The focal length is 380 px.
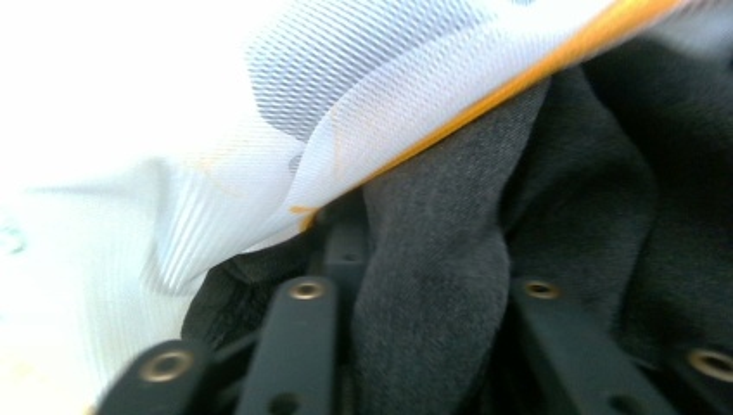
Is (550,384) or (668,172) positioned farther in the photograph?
(668,172)

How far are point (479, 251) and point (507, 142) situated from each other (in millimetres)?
22

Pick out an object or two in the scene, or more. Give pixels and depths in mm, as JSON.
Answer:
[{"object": "garment", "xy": [431, 284], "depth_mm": 67}]

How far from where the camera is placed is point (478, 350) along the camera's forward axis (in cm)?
6.6

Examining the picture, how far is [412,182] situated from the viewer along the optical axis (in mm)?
75

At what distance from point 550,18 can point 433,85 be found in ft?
0.075

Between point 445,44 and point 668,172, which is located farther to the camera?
point 668,172

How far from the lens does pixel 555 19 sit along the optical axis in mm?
65

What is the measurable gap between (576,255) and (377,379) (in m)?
0.058

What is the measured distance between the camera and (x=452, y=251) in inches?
2.73

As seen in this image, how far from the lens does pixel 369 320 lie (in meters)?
0.068

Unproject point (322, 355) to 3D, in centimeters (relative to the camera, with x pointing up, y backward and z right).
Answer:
(-2.3, -5.8, -0.7)

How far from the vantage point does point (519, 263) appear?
9.2cm

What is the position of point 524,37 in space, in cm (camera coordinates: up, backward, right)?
(3.0, -6.5, 2.7)

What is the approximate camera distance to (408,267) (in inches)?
2.69

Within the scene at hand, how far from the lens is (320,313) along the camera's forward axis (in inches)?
2.63

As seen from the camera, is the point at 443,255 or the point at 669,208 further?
the point at 669,208
